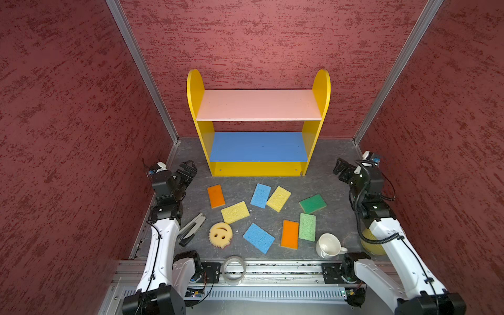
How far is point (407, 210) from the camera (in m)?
0.855
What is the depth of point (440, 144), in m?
0.708
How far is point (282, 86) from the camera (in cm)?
98.4
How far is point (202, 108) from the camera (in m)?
0.784
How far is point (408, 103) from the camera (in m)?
0.865
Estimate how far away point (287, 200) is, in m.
0.954
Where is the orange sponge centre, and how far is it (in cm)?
(290, 231), 85.0 cm
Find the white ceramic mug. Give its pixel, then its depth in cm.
(327, 244), 81.7 cm
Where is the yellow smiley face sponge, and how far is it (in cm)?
(221, 231), 82.7 cm
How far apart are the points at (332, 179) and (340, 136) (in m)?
0.368
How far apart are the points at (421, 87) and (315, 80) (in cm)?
43.5
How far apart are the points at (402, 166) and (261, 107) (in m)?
0.716
